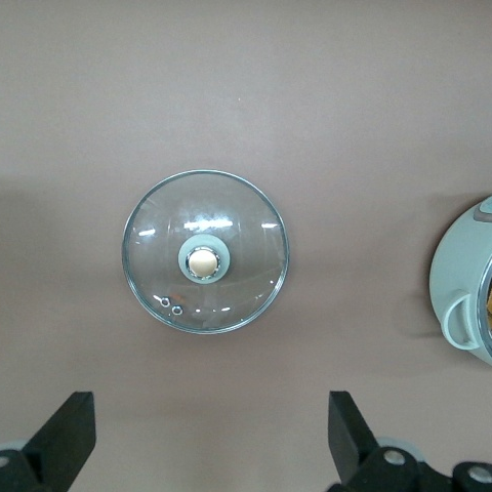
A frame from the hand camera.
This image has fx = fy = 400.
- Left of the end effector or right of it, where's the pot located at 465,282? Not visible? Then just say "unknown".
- Right
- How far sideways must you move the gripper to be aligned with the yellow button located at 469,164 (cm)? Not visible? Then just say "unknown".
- unknown
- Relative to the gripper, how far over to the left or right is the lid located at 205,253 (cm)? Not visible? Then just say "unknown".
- 3.2 cm to the left
